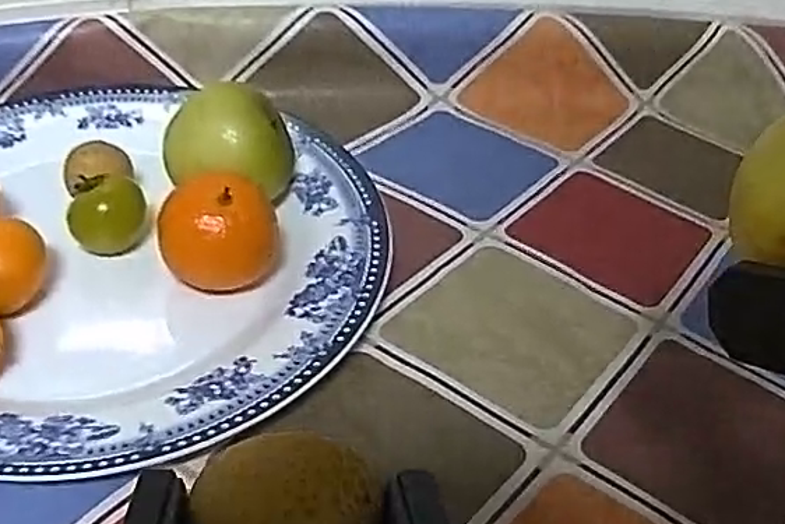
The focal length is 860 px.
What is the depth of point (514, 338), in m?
0.279
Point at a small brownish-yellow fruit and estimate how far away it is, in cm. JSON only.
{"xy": [285, 520], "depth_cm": 10.7}
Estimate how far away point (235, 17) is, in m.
0.388
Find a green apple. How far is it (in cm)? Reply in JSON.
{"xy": [228, 137], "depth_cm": 30.2}
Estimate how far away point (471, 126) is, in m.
0.388
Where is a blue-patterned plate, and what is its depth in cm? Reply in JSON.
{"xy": [294, 376], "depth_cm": 24.8}
